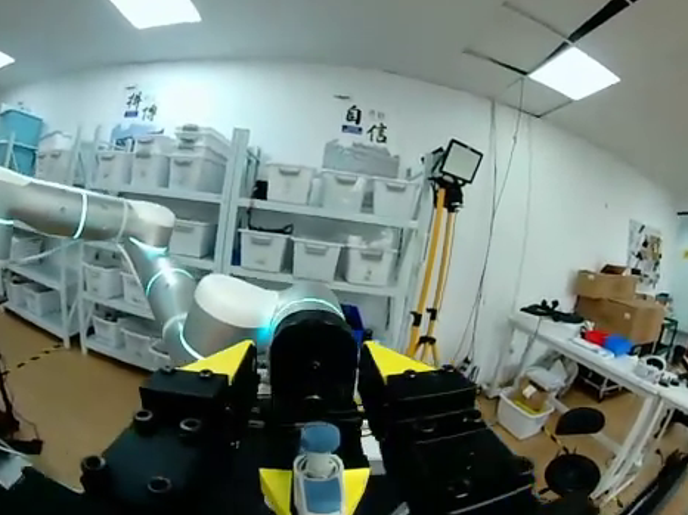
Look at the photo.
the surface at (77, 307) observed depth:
6.3 feet
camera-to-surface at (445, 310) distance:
8.2 feet
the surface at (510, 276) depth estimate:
8.4 feet
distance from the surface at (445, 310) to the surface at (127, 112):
10.9 feet
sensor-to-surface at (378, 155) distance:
7.7 feet
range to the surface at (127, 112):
6.9 feet
